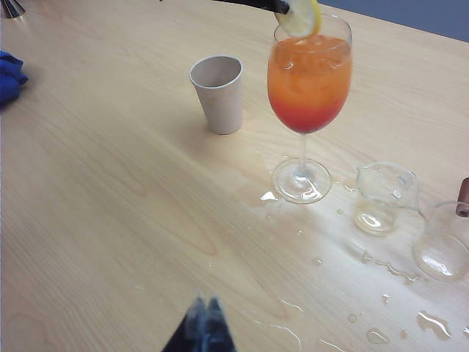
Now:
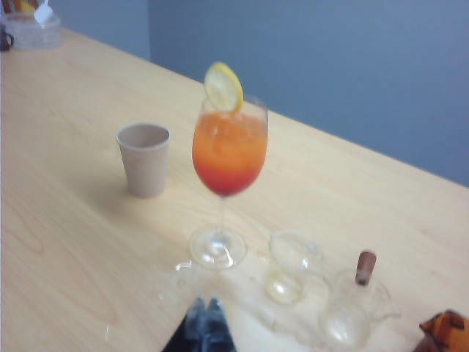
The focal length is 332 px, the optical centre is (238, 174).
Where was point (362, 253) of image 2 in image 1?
[465, 179]
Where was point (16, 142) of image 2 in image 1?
[103, 90]
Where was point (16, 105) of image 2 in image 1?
[95, 50]
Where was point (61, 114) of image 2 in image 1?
[136, 54]
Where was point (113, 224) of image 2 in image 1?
[200, 163]
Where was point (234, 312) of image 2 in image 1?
[322, 243]
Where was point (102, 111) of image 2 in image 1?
[172, 44]
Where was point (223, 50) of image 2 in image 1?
out of view
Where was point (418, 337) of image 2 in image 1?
out of view
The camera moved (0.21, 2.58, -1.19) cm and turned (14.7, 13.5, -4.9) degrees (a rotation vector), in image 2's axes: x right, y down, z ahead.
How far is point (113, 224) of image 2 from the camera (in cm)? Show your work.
Match in image 1: (200, 163)
Lens distortion: small
Corrected for the turn = (200, 163) rotated by (-14.7, -13.5, 4.9) degrees = (112, 245)
Disparity in y = 245 - 224 = 21 px
Pixels from centre = 245 - 174 = 71 px
Depth = (focal length × move down - pixels from centre × move ahead) / disparity = (332 × 2.58 - 71 × (-1.19)) / 21 = (856.56 - (-84.49)) / 21 = 941.05 / 21 = 44.8 cm
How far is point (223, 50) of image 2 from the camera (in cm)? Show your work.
Match in image 1: out of view, so can't triangulate
Estimated depth ≈ 155.7 cm
